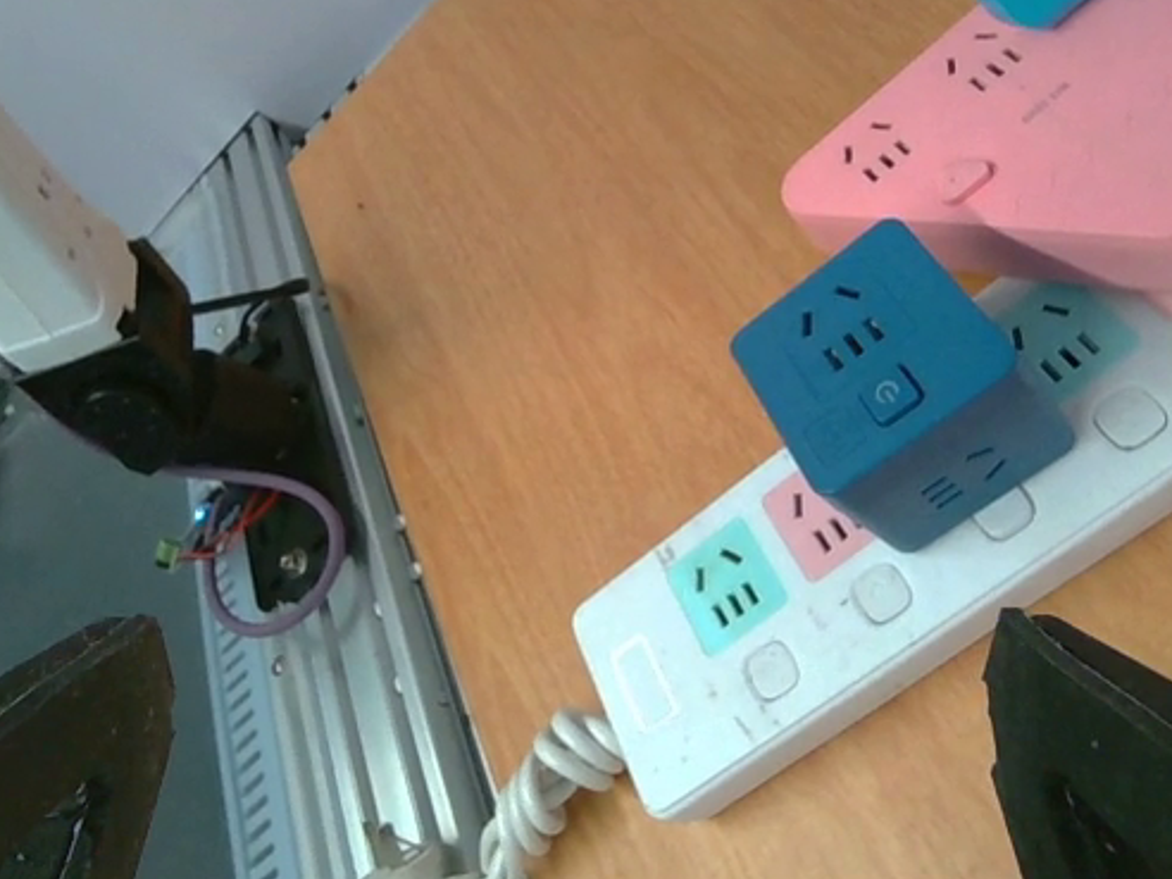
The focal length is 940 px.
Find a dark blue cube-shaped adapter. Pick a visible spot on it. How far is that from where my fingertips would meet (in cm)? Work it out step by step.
Where the fingertips would meet: pixel (576, 665), depth: about 9.5 cm
Dark blue cube-shaped adapter: pixel (906, 413), depth: about 22.7 cm
Ahead = object depth - fingertip depth = 22.7 - 9.5 = 13.2 cm
Right of the fingertips: about 8.1 cm
Down from the fingertips: about -1.4 cm
Total distance = sqrt(ahead^2 + right^2 + down^2) = sqrt(13.2^2 + 8.1^2 + (-1.4)^2) = 15.6 cm
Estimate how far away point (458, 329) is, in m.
0.49
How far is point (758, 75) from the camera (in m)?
0.43
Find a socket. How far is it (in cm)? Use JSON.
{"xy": [1030, 151], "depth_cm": 26.6}
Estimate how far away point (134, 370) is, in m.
0.42
